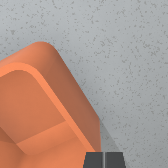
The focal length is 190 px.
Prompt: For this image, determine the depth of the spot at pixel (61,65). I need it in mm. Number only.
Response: 237

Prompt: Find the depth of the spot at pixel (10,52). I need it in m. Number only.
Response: 0.251

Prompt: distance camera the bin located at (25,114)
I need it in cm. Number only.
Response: 28.4

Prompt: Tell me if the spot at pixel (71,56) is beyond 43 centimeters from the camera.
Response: nope

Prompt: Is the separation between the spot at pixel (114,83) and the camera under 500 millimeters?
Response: yep

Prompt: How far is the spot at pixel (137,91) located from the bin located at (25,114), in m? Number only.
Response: 0.160

